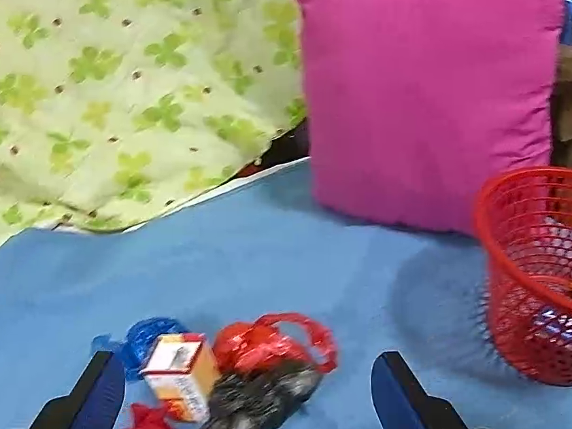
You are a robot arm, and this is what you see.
Could the robot's hand less easily wrap fully around the dark crumpled wrapper than around the magenta pillow located at 428,94? No.
When sorting by increasing size, is it an error if the magenta pillow located at 428,94 comes earlier than the small orange-and-white box located at 179,372? Yes.
When the small orange-and-white box located at 179,372 is dragged toward the photo's centre, which side of it leads, right or left? Right.
